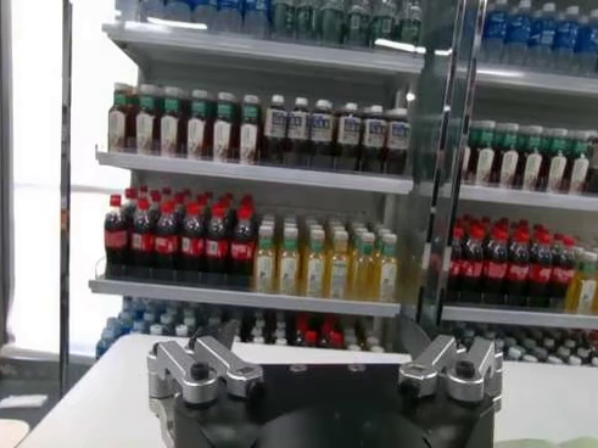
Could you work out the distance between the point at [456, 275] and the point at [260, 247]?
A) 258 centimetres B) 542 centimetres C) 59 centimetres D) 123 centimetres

C

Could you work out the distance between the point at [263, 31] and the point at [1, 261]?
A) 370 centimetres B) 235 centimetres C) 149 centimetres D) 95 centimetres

C

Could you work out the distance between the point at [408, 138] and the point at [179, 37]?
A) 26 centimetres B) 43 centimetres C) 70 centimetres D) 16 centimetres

C

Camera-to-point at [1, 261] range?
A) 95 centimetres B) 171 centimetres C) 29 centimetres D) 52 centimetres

B

